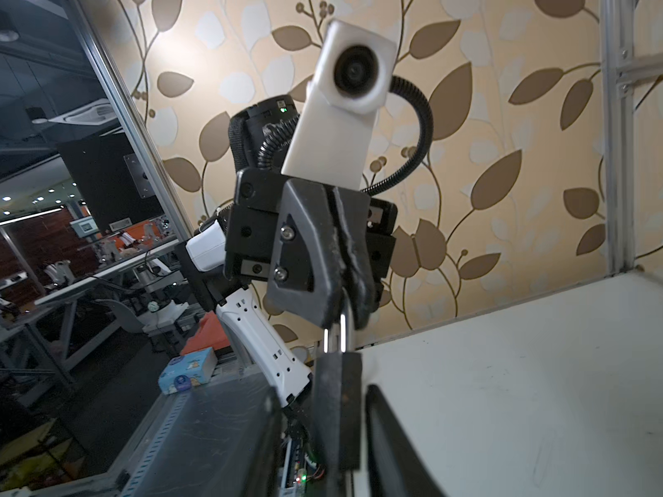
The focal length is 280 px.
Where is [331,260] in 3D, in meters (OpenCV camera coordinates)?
(0.000, 0.004, 0.102)

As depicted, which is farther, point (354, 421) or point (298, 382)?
point (298, 382)

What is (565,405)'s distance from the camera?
47.0 cm

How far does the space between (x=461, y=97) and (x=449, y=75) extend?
52mm

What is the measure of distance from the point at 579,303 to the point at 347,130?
75.8 centimetres

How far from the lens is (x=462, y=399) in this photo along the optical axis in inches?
21.14

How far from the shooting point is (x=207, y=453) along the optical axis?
0.60 metres

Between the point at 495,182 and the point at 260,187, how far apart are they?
2.277 feet

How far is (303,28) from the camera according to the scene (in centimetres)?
58.1

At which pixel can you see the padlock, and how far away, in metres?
(339,409), 0.078 metres

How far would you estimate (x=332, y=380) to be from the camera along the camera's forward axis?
0.08 meters

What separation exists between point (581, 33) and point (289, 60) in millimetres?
614

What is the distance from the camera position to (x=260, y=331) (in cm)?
47.3

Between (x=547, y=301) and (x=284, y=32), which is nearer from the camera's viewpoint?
(x=284, y=32)

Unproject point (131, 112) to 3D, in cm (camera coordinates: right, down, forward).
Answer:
(-46.5, -29.7, 62.4)

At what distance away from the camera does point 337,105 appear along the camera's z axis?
14.5 cm

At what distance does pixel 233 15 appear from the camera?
1.879 ft
